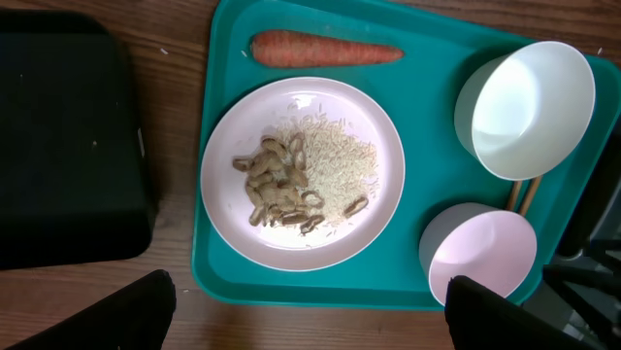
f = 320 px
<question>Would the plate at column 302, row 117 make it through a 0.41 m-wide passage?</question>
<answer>Yes.</answer>
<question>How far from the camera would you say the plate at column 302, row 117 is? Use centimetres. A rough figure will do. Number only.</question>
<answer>28</answer>
